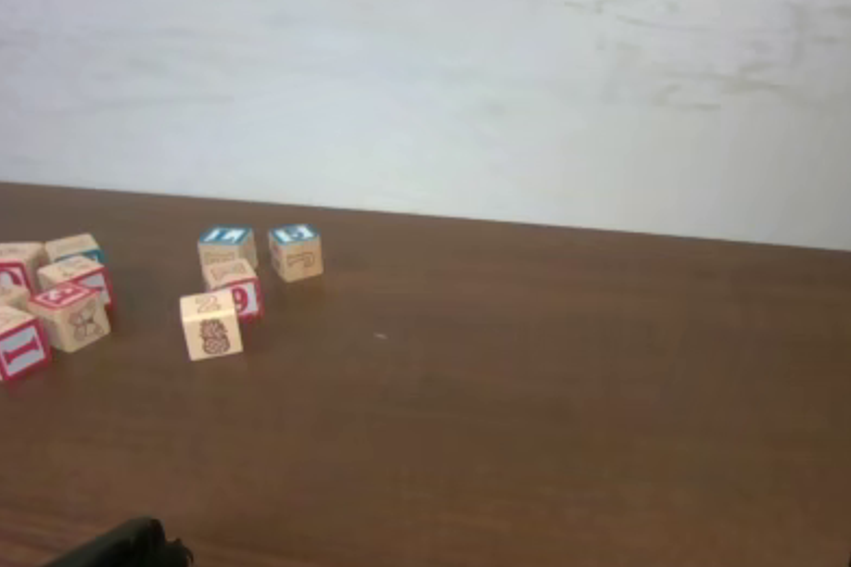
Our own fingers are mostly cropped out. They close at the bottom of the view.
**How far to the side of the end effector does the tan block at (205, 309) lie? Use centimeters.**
18.3 cm to the left.

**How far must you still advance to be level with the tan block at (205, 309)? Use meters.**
0.308 m.

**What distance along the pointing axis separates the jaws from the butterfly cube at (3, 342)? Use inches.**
Estimated 10.8 in.

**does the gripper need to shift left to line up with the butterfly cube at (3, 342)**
Yes

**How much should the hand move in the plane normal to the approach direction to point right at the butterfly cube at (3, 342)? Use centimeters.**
You'd move 28.5 cm to the left and 11.4 cm down.

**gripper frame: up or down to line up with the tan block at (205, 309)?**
In the tool frame, the vertical direction toward the tan block at (205, 309) is down.

